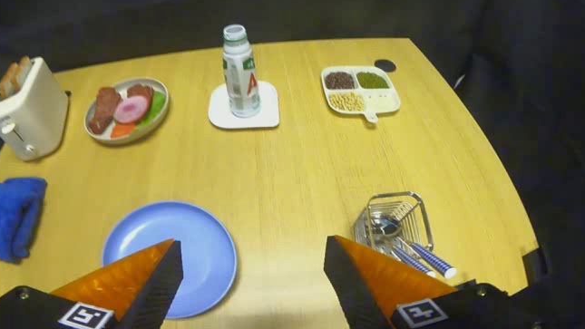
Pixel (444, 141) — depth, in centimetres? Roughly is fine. 53
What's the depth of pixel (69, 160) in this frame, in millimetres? 489
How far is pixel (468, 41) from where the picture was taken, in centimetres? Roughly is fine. 75
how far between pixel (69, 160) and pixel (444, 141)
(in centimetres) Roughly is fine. 76
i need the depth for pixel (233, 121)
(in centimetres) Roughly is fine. 56
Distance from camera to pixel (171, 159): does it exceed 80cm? No
